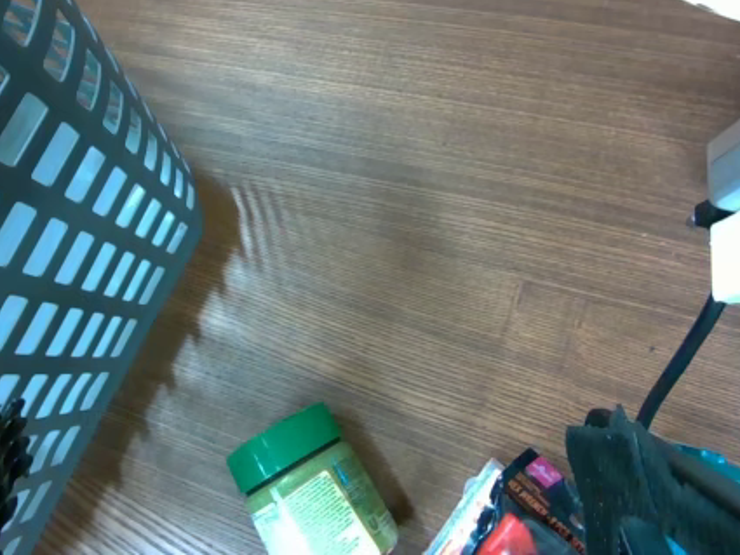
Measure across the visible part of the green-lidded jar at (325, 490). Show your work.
True span ≈ 6.2 cm
Edges: (256, 525), (364, 472)
Apparent span = √((364 - 256)² + (525 - 472)²) = 120 px
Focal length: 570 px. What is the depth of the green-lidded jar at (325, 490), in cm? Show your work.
Distance = focal length × true span / apparent span = 570 × 6.2 / 120 = 29.4 cm
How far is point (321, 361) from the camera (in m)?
0.36
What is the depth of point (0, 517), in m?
0.09
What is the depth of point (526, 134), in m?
0.37
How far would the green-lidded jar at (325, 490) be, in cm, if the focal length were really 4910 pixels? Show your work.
Distance = focal length × true span / apparent span = 4910 × 6.2 / 120 = 253.7 cm
